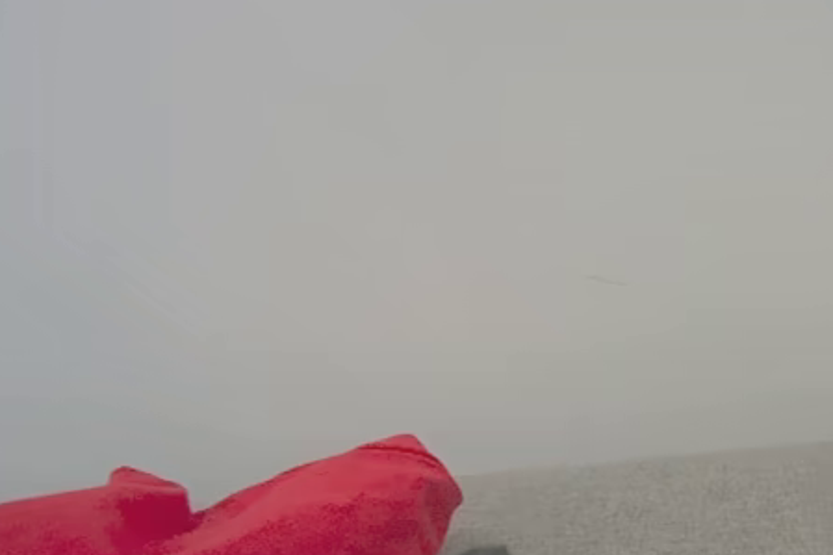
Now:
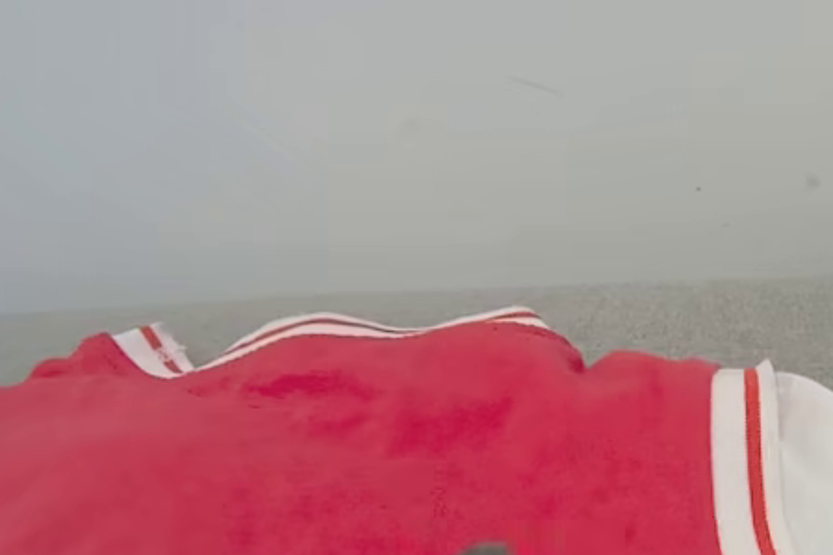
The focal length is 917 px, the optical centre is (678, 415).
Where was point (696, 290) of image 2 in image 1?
[814, 452]
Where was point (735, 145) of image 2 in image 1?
[788, 327]
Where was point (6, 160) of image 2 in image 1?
[64, 374]
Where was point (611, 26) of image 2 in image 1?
[673, 225]
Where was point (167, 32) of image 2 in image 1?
[246, 246]
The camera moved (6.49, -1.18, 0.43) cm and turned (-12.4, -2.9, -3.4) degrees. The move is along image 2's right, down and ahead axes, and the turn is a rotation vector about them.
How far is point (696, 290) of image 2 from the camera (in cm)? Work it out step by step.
Match in image 1: (814, 452)
Lens distortion: small
Without the rotation = (814, 452) rotated by (12.4, 2.9, 3.4) degrees = (868, 261)
Disparity in x = 868 - 696 = 172 px
Pixels from centre = 868 - 678 = 190 px
Depth = (focal length × move right - pixels from centre × move ahead) / disparity = (917 × 6.49 - 190 × 0.43) / 172 = (5951.33 - 81.7) / 172 = 5869.63 / 172 = 34.1 cm
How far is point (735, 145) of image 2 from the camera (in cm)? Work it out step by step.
Match in image 1: (788, 327)
Lens distortion: small
Without the rotation = (788, 327) rotated by (12.4, 2.9, 3.4) degrees = (853, 126)
Disparity in x = 853 - 735 = 118 px
Pixels from centre = 853 - 678 = 175 px
Depth = (focal length × move right - pixels from centre × move ahead) / disparity = (917 × 6.49 - 175 × 0.43) / 118 = (5951.33 - 75.25) / 118 = 5876.08 / 118 = 49.8 cm
